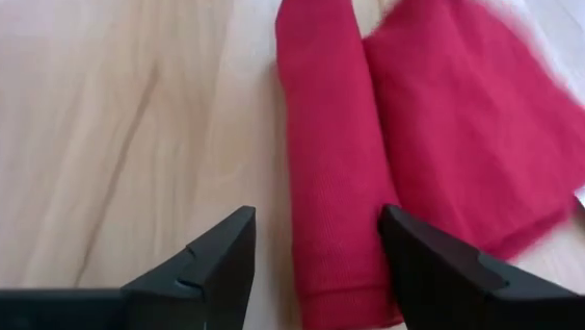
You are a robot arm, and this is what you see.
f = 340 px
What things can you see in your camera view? I can see red folded cloth, a pale wooden surface and two black gripper fingers.
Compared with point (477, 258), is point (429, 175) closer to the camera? No.
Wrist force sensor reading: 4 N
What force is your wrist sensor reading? 4 N
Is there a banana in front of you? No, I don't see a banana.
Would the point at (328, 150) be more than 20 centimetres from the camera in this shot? No.
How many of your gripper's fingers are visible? Two of my gripper's fingers are visible.
